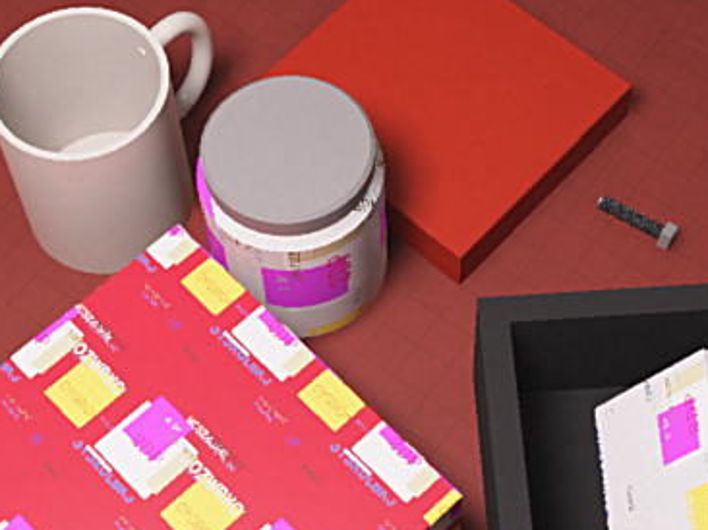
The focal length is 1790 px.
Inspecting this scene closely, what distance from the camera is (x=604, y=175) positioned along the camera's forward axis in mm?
860

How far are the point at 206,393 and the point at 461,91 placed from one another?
208mm

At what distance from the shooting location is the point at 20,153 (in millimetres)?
763

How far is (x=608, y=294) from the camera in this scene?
744 millimetres

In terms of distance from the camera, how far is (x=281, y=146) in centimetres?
74.8

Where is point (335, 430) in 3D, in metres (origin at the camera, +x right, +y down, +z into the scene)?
(-0.007, 0.067, 0.731)

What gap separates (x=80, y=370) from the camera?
0.748m

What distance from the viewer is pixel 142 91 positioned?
83.6 centimetres

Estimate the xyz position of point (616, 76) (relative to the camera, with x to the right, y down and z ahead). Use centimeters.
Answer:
(12.6, -9.1, 85.3)

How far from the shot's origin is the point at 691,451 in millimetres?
648

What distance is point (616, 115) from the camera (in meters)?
0.859
